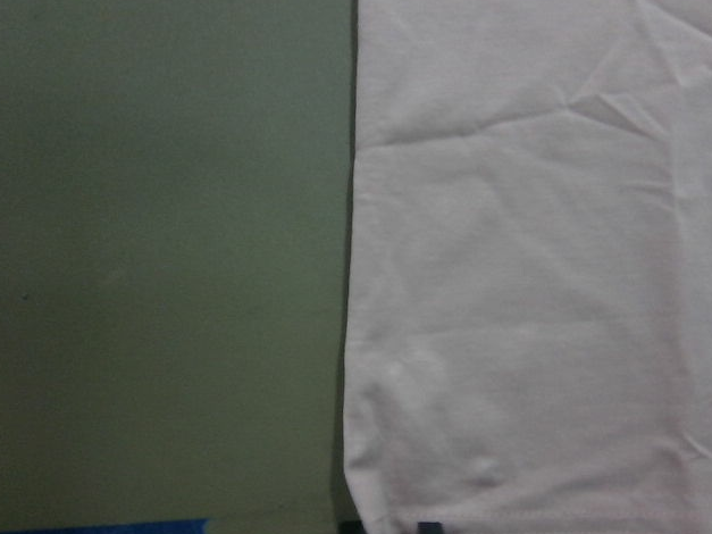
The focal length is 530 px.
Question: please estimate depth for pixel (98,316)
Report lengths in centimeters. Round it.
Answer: 16 cm

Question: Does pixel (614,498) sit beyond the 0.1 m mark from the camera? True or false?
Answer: true

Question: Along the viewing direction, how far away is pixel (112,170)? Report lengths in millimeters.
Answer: 162 mm

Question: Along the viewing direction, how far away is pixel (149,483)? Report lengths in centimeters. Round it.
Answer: 15 cm

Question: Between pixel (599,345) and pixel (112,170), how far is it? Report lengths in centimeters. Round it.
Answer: 16 cm

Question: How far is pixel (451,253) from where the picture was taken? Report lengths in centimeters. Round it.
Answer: 17 cm

